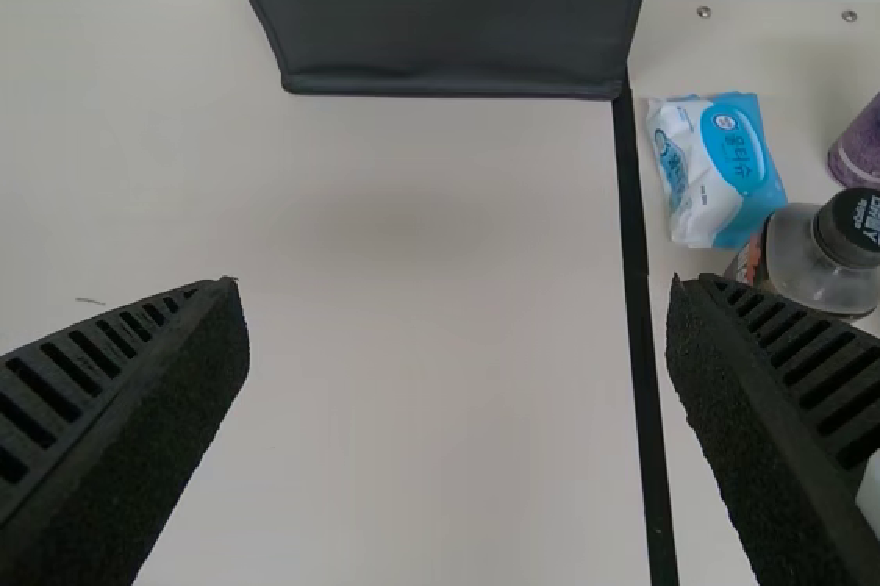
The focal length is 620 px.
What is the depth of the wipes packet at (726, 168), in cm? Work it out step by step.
Real size ≈ 8.4 cm
Edges: (661, 183), (771, 158)
Size in the image = sqrt((771 - 661)^2 + (183 - 158)^2) = 113 px
Distance from the camera = focal length * real size / size in the image = 620 * 8.4 / 113 = 46.1 cm
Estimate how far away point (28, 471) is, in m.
0.07
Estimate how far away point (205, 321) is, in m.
0.10
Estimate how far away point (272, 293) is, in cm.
45.7
